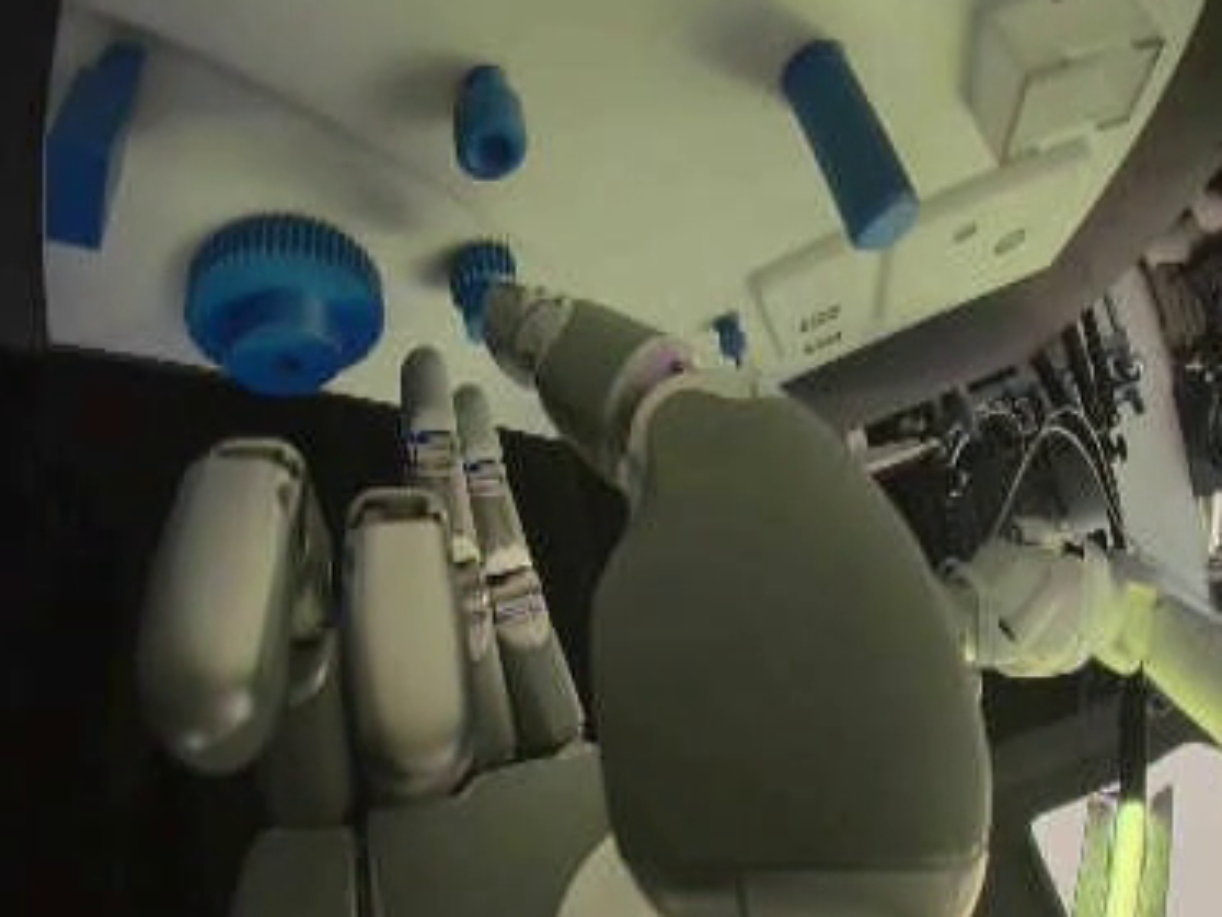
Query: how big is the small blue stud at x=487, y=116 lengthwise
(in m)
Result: 0.02m.
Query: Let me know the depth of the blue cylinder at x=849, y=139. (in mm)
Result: 72mm.
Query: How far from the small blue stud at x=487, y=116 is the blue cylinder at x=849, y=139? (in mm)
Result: 73mm.
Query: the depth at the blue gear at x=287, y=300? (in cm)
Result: 10cm.
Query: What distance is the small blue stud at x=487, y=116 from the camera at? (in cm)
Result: 6cm.
